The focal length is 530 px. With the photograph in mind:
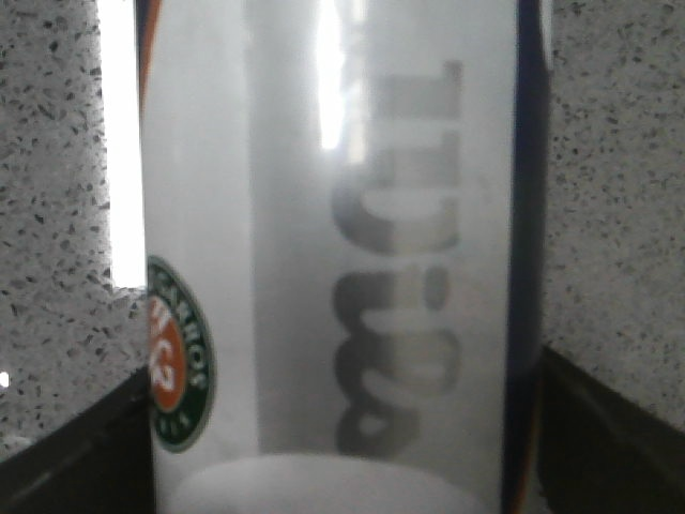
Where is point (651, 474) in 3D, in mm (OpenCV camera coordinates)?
(40, 30, 69)

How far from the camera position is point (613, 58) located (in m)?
0.162

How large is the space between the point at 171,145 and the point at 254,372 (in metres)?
0.033

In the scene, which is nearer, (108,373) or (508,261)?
(508,261)

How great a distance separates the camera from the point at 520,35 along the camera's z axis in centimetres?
6.9

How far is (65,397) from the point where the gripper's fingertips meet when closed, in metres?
0.081

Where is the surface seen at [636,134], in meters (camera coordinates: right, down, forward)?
(0.092, -0.034, 0.165)

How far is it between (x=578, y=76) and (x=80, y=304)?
158 mm

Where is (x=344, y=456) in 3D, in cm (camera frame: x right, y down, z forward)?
(0.1, 2.8, 7.0)

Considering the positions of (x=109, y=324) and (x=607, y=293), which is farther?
(x=607, y=293)

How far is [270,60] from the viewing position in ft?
0.207

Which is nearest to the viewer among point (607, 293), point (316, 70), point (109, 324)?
point (316, 70)

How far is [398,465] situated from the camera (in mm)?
71

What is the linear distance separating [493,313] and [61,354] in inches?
4.65

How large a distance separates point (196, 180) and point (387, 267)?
0.093 ft

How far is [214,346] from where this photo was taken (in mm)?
74

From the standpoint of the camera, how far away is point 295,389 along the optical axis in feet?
0.241

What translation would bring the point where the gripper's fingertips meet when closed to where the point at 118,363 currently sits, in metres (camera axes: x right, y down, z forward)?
(-0.063, 0.000, 0.028)

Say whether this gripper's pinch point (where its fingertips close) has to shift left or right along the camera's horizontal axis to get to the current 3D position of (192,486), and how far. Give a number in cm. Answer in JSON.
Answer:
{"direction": "left", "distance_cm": 2.5}

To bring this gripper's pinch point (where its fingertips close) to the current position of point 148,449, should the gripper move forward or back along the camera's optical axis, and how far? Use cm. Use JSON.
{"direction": "back", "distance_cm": 2.1}

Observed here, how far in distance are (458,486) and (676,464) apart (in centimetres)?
2.8

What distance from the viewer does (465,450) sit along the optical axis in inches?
2.98

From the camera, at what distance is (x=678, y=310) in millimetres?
172

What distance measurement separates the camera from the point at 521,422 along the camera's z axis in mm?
85

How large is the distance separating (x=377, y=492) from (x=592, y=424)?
0.038m

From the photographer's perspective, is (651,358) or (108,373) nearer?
(108,373)

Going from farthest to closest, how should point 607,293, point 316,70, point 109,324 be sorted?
point 607,293 → point 109,324 → point 316,70
